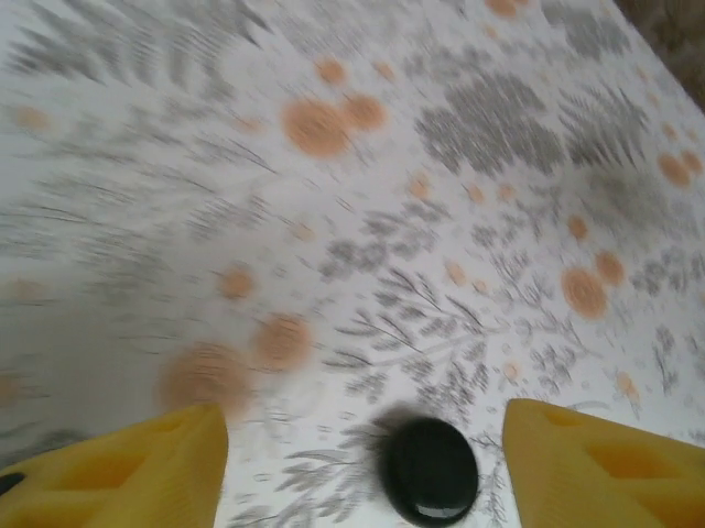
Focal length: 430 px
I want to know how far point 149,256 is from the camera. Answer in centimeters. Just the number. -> 21.0
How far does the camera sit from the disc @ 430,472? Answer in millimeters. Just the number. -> 195
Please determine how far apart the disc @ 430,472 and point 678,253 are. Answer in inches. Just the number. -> 12.4
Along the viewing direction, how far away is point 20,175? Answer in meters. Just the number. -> 0.203
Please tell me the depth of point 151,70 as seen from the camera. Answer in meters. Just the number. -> 0.253
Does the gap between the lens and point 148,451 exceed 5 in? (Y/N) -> N
